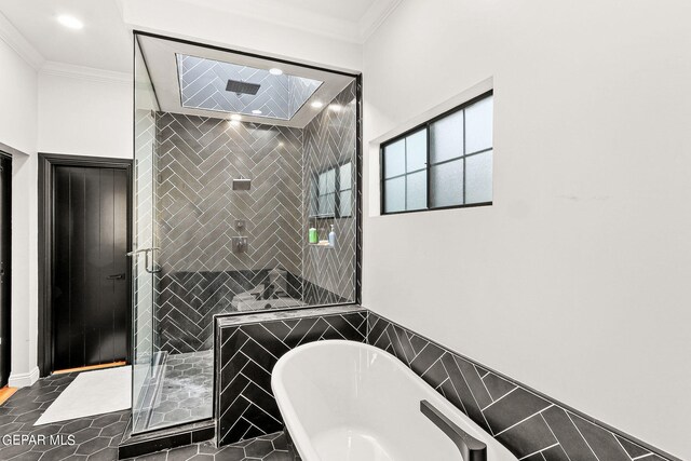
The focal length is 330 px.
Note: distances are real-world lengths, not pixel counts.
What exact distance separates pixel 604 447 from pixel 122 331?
12.9ft

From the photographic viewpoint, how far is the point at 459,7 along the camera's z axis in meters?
1.64

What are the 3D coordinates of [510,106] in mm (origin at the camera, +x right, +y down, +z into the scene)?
(674, -508, 1361)

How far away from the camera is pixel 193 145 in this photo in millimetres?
3160

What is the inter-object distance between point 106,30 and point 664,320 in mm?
3735

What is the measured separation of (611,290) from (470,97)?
43.5 inches

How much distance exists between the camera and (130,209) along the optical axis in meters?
3.39

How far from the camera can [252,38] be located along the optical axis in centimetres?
235

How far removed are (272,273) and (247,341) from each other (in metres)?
1.09

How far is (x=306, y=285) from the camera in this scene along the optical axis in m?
3.23

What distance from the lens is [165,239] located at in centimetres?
303

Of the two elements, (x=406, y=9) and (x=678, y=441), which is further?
(x=406, y=9)

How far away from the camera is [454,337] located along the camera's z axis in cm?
168

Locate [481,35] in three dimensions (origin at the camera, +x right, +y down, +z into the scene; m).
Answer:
(0.61, -0.88, 1.50)

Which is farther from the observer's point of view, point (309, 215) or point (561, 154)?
point (309, 215)

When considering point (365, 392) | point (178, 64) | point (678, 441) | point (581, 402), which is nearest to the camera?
point (678, 441)

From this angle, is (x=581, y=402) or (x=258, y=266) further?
(x=258, y=266)

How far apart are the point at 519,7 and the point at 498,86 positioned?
0.96 ft

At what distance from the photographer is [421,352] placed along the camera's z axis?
1900 millimetres

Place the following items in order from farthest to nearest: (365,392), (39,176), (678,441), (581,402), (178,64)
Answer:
(39,176)
(178,64)
(365,392)
(581,402)
(678,441)

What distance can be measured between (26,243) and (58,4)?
2.02 metres

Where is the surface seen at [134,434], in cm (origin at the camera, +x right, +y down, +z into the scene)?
(-133, 128, 209)

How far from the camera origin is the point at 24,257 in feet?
9.82
